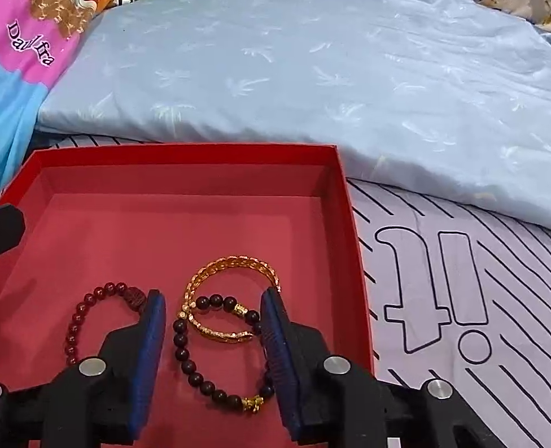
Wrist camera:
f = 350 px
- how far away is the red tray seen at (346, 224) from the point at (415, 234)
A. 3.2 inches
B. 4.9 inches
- A
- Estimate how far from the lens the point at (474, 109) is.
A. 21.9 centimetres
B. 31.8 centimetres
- B
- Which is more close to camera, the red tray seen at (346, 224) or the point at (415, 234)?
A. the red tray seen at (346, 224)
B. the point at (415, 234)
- A
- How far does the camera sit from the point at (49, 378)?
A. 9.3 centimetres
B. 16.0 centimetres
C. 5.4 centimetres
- B
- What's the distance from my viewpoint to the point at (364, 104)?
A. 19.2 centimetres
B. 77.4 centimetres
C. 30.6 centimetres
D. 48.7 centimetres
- C
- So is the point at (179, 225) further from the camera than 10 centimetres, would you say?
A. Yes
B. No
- A
